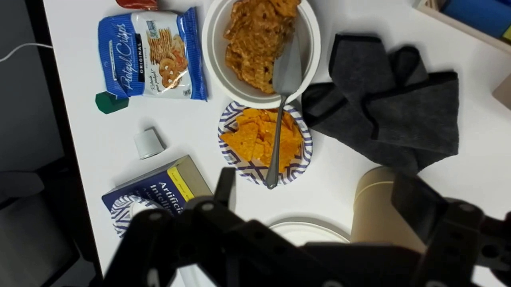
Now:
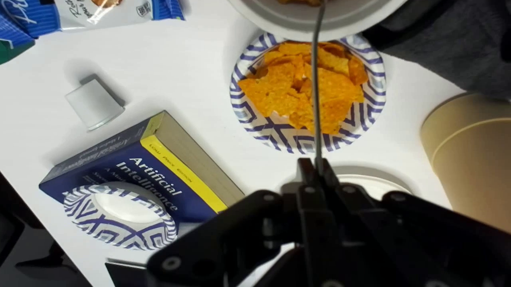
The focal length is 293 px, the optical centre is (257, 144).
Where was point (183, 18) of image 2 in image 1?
[207, 101]
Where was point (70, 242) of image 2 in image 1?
[106, 258]
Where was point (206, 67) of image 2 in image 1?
[215, 129]
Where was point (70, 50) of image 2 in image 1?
[144, 111]
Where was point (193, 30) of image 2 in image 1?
[210, 106]
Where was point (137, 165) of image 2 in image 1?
[162, 188]
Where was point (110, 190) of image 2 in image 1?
[140, 200]
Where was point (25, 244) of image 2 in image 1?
[72, 274]
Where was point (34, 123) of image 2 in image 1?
[113, 154]
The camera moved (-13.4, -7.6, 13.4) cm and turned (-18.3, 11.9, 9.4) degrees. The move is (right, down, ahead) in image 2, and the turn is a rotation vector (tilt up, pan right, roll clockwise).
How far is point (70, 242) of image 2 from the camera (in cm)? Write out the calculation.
Same point in image 1: (106, 258)
Lens distortion: small
Without the rotation = (106, 258) rotated by (18.3, -11.9, -9.4) degrees = (52, 196)
Shift in y = 196 − 242 = -46 px
Pixels from centre = 196 − 144 = 52 px
Depth = (focal length × move down − pixels from centre × move ahead) ÷ shift = (293 × (-7.6) − 52 × 13.4) ÷ (-46) = (-2226.8 − 696.8) ÷ (-46) = -2923.6 ÷ (-46) = 63.6 cm
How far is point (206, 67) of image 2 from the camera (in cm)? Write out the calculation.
Same point in image 1: (215, 129)
Lens distortion: small
Without the rotation = (215, 129) rotated by (18.3, -11.9, -9.4) degrees = (134, 40)
Shift in x = 134 − 206 = -72 px
Pixels from centre = 134 − 257 = -123 px
Depth = (focal length × move right − pixels from centre × move ahead) ÷ shift = (293 × (-13.4) − (-123) × 13.4) ÷ (-72) = (-3926.2 − (-1648.2)) ÷ (-72) = -2278 ÷ (-72) = 31.6 cm
